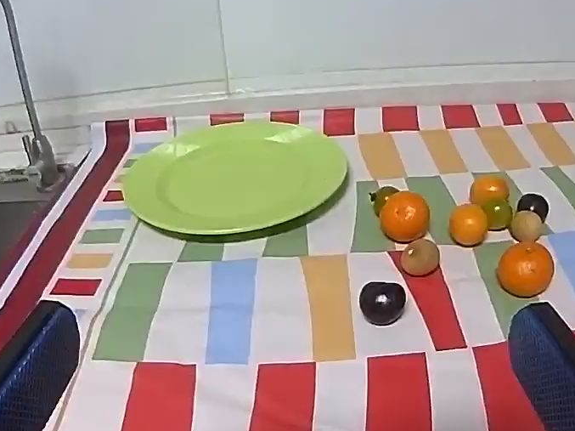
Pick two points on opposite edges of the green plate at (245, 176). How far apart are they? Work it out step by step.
Actual size: about 21.8 cm
Edge pixels: (123, 192), (346, 164)
Size in pixels = sqrt((346 - 123)^2 + (192 - 164)^2) = 225 px
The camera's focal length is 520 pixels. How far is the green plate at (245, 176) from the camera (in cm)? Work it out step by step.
Distance = focal length * actual size / size in pixels = 520 * 21.8 / 225 = 50.4 cm
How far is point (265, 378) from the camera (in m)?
0.30
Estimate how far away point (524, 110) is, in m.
0.61
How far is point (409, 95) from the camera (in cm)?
62.5
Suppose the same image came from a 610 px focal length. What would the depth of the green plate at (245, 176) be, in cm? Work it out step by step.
Distance = focal length * actual size / size in pixels = 610 * 21.8 / 225 = 59.1 cm
